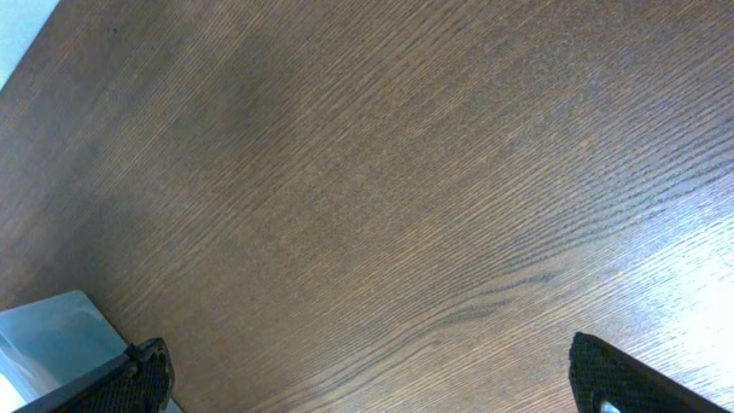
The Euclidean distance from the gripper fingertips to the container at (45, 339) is 361 mm.
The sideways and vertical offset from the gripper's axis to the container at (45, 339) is 267 mm to the left and 161 mm down.
